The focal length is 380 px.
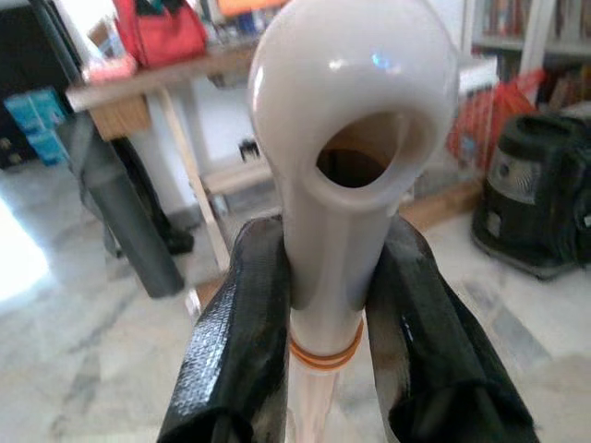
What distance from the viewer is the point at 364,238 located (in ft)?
0.224

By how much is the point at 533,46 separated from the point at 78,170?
5.555 ft

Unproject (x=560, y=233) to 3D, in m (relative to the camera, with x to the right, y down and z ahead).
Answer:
(0.672, 0.034, 0.964)

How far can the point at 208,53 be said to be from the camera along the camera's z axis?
948 millimetres

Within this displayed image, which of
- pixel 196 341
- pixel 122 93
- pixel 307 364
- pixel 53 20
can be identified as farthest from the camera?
pixel 53 20

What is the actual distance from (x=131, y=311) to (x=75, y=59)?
0.807 metres

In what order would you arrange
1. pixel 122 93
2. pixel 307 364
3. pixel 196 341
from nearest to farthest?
pixel 196 341 < pixel 307 364 < pixel 122 93

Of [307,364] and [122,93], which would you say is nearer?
[307,364]

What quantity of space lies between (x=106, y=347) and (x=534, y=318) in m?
1.196

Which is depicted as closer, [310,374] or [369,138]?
[369,138]

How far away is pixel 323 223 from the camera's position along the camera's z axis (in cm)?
6.5

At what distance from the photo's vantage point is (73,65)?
113.0 centimetres

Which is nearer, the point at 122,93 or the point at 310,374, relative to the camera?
the point at 310,374

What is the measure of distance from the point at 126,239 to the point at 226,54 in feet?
1.968

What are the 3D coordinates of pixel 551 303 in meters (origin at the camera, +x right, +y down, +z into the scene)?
(0.677, 0.222, 1.003)

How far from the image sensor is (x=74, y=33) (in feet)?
3.721

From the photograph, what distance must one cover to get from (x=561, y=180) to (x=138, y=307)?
4.166ft

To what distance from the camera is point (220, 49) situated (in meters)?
0.957

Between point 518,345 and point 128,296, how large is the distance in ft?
3.837

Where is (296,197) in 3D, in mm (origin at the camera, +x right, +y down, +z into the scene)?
(-1, -4, 64)

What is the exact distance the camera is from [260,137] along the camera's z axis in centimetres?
6.2

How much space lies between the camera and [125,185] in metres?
1.054

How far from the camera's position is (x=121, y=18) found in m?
0.915
